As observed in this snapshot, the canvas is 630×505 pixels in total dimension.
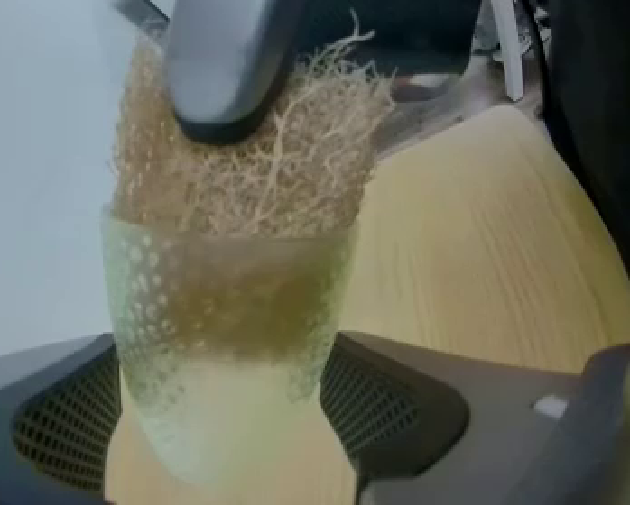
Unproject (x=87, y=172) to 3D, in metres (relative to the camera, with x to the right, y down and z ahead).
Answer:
(-0.427, -0.145, 0.382)

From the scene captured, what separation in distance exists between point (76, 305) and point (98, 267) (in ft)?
0.264

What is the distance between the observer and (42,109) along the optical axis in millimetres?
293

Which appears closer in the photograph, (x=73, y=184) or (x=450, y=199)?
(x=450, y=199)

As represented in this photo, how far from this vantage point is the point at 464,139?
0.258 m

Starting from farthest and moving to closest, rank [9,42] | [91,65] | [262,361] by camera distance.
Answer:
[91,65]
[9,42]
[262,361]

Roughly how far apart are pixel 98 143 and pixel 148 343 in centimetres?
58.7

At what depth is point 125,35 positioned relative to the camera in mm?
512

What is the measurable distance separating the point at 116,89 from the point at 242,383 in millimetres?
743

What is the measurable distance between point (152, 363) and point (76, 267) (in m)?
0.451

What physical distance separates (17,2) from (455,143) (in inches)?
35.73

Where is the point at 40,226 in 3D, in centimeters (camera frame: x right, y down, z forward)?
(-43.0, -2.3, 29.0)

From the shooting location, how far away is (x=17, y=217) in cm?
25.3

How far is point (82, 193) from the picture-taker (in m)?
0.368

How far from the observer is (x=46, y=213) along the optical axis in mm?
300

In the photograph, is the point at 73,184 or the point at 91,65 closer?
the point at 73,184

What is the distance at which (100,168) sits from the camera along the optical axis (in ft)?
1.347

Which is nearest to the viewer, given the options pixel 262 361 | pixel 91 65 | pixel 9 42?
pixel 262 361

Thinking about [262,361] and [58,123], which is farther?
[58,123]

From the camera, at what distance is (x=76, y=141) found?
36.3 cm

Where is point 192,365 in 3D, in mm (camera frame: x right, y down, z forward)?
(-28, 29, 61)

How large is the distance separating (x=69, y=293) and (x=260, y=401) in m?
0.449

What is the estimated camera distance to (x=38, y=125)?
11.31 inches
